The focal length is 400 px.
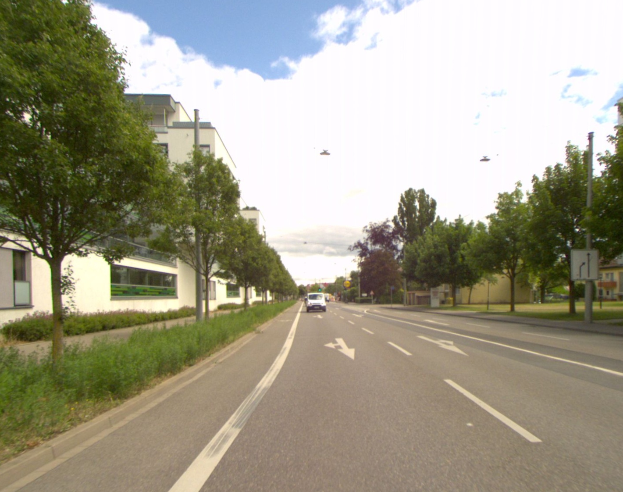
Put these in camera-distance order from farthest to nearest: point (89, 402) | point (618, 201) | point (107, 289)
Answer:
point (107, 289)
point (618, 201)
point (89, 402)

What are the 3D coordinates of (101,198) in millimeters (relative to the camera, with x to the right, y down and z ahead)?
(-3264, -699, 6640)

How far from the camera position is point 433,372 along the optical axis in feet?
26.5

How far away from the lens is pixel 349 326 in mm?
19794

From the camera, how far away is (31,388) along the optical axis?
5928 millimetres

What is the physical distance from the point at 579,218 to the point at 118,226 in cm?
2557

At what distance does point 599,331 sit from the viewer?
1676 cm

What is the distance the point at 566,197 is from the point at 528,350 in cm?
1761

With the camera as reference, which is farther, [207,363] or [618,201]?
[618,201]

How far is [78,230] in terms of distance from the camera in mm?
7299

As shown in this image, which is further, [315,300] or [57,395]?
[315,300]

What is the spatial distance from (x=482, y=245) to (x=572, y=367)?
24.2m

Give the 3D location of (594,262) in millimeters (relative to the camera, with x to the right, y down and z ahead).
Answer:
(14505, 893, 19662)

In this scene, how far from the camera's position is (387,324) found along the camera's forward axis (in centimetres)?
2171

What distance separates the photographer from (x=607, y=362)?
9.25 meters

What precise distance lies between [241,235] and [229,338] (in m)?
6.69

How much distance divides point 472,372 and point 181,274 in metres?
32.0

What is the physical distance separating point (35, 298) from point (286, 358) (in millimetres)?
12522

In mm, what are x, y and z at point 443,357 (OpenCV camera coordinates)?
(3488, 2935, 10010)

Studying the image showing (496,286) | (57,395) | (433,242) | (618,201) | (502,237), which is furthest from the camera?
(496,286)

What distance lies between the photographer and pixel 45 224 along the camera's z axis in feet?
23.7

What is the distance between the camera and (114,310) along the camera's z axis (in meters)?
23.7
